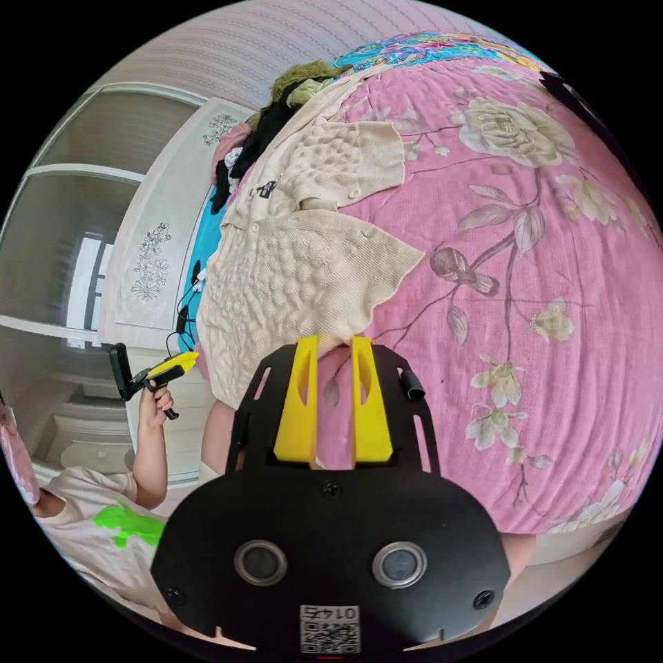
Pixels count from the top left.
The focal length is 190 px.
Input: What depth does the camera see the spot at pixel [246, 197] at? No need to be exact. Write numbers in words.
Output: Thirty-eight centimetres
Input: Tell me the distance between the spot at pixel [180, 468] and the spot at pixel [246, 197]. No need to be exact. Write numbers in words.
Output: One hundred forty-eight centimetres
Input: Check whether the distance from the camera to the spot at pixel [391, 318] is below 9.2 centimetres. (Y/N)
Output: N
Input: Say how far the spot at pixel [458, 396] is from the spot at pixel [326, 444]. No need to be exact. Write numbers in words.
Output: Fourteen centimetres
